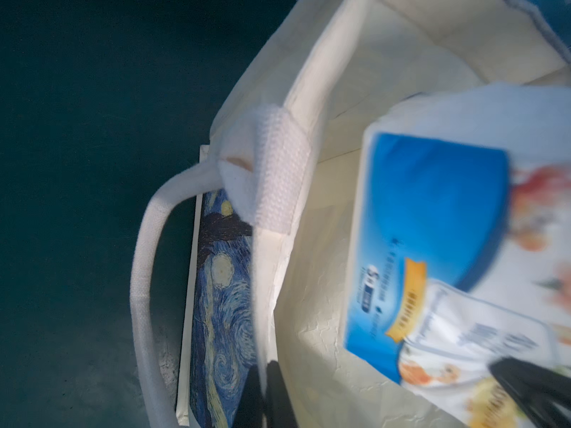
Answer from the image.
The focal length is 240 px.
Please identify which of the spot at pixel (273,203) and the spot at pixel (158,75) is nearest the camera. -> The spot at pixel (273,203)
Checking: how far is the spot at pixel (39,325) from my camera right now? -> 9 in
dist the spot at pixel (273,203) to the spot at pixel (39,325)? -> 13 in
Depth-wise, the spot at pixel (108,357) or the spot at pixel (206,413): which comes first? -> The spot at pixel (206,413)
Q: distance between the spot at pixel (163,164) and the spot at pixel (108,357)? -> 9 in
